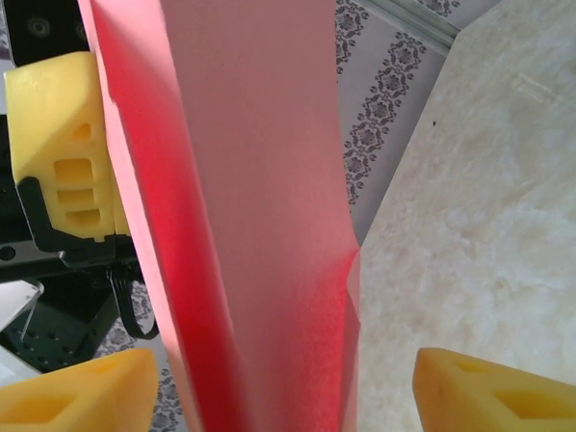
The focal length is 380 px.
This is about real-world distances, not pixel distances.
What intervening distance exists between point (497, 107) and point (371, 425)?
0.41 meters

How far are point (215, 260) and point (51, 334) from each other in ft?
0.76

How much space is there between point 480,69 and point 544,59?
0.14 metres

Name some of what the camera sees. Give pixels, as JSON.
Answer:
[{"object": "folded paper", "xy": [255, 229]}]

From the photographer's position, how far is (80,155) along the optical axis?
9.7 centimetres

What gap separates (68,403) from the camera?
0.221 feet

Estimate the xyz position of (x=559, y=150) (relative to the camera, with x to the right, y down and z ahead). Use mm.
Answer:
(252, -60, 352)

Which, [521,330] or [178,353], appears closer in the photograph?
[178,353]

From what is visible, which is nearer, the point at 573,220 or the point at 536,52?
the point at 573,220

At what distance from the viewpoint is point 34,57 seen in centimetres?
15.5

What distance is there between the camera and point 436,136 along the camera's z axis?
0.61 metres

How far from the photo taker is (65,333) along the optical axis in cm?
23.7

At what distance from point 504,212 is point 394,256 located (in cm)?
19.5

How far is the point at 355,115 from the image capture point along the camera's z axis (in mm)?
743

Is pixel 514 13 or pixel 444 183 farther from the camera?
pixel 514 13

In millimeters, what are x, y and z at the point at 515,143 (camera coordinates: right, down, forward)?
(250, -80, 416)

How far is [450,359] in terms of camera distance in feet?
0.27

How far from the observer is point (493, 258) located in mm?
366
